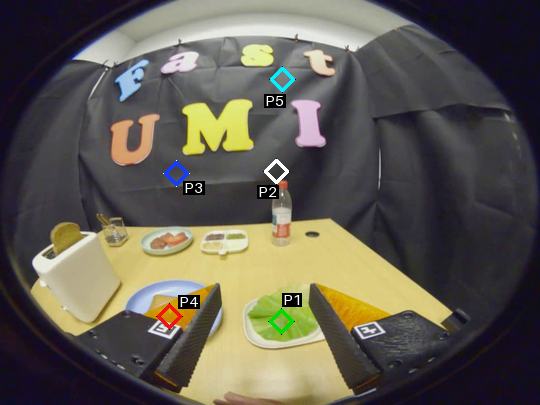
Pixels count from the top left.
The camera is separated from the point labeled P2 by 35.4 inches.
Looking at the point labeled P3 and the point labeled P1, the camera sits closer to the point labeled P1.
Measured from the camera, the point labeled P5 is 30.9 inches away.
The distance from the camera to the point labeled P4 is 2.8 inches.
